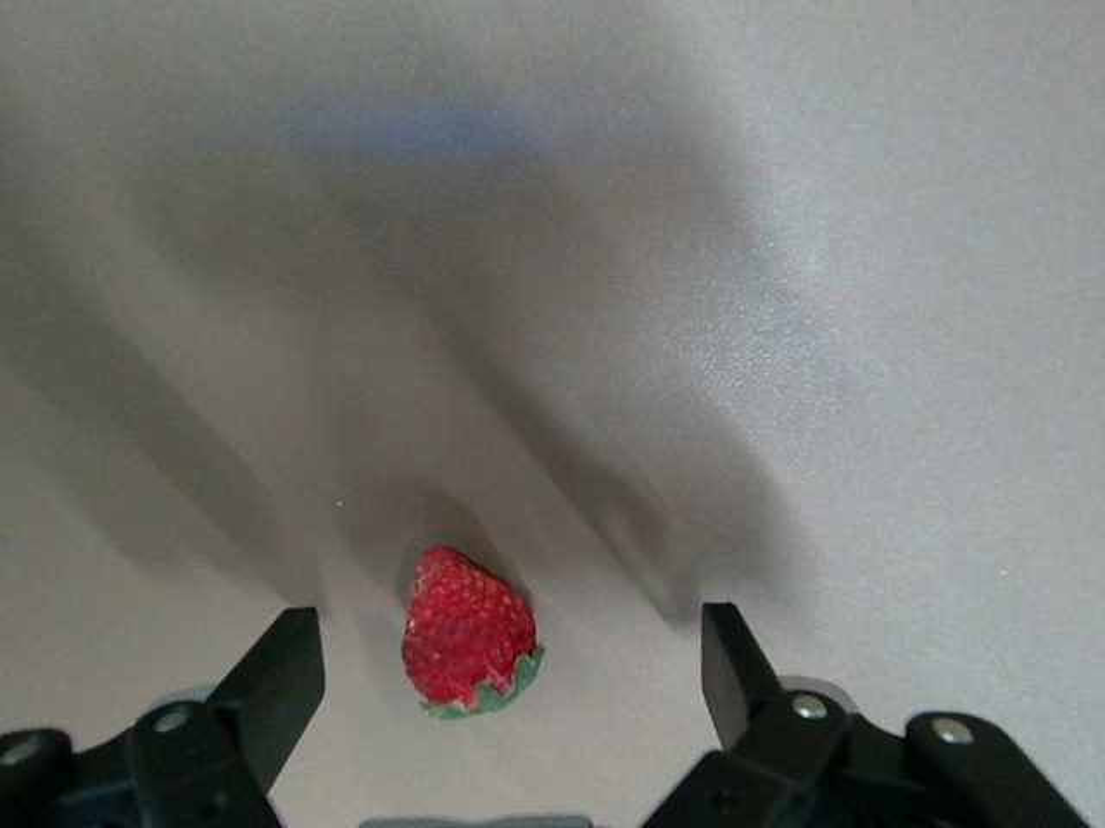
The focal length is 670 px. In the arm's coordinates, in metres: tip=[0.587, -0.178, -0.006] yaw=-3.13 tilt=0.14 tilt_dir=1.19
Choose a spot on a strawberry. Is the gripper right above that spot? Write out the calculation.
Strawberry: at (473, 651)
Spot straight below the gripper: (512, 659)
Gap right in the image ~ -0.004 m
Gap up in the image ~ 0.023 m
Image right, in the arm's axes = (cos(yaw), sin(yaw)) = (cos(-3.13), sin(-3.13)) = (-1.000, -0.012)
Image up, in the arm's axes = (-sin(yaw), cos(yaw)) = (0.012, -1.000)
Move = gap right * image right + gap up * image up = -0.004 * (-1.000, -0.012) + 0.023 * (0.012, -1.000) = (0.004, -0.023) m
Goal = tip + move = (0.587, -0.178) + (0.004, -0.023) = (0.591, -0.201) m
Distance to move = sqrt(0.004**2 + (-0.023)**2) = 0.023 m
Lined up (within 0.02 m)? 0.023 >= 0.02, so no
